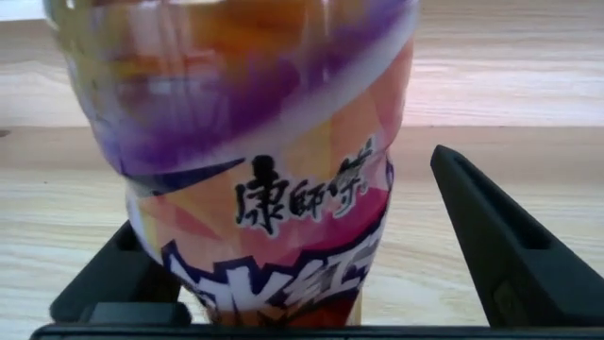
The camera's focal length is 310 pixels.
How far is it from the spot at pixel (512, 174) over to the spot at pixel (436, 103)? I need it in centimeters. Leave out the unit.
12.2

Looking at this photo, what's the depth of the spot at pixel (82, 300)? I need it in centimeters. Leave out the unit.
6.7

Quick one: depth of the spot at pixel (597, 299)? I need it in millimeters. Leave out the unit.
64

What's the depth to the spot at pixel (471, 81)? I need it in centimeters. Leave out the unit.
34.7

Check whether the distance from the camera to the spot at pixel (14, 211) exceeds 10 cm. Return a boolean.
True

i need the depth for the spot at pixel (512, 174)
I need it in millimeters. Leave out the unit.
286

